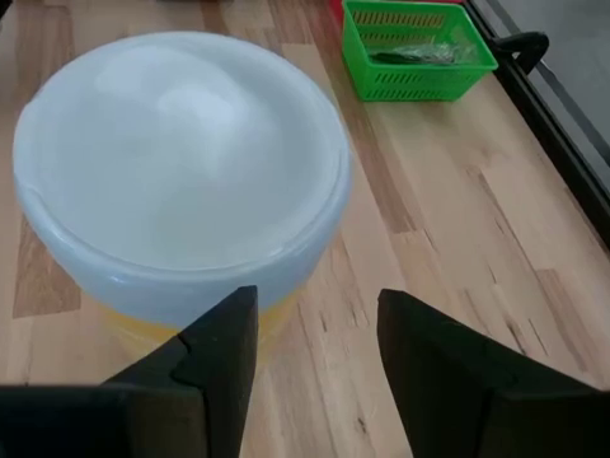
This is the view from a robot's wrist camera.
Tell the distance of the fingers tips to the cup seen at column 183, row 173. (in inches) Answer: 2.2 inches
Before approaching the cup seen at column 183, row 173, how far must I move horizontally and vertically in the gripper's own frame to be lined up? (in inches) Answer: 1.6 inches to the left / 1.1 inches up
